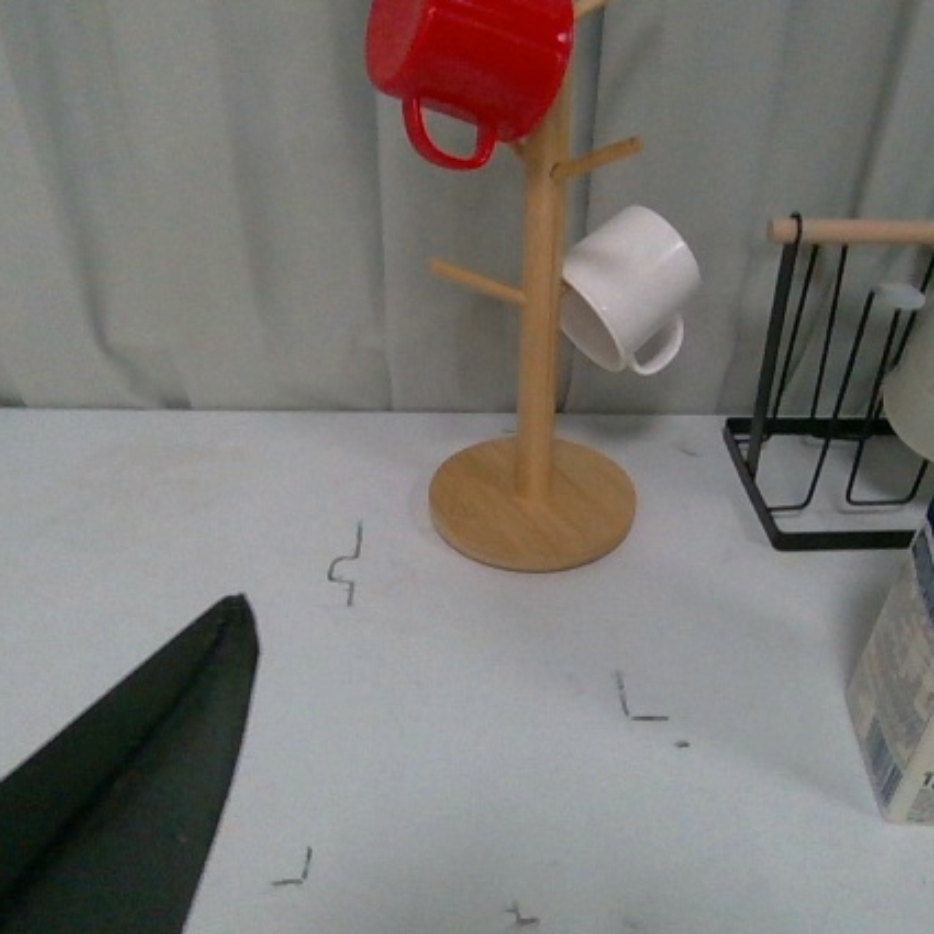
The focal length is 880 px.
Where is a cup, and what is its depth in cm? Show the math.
Pixel: (631, 273)
Edges: (578, 347), (684, 242)
Apparent span = sqrt((684 - 578)**2 + (347 - 242)**2) = 149 px
Actual span ~ 8.7 cm
Depth = focal length * actual span / apparent span = 880 * 8.7 / 149 = 51.4 cm
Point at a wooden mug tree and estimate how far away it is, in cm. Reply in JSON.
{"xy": [530, 499], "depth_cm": 52.6}
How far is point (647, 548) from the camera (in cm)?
51.2
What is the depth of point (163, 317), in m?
0.58
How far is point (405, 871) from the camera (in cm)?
33.8
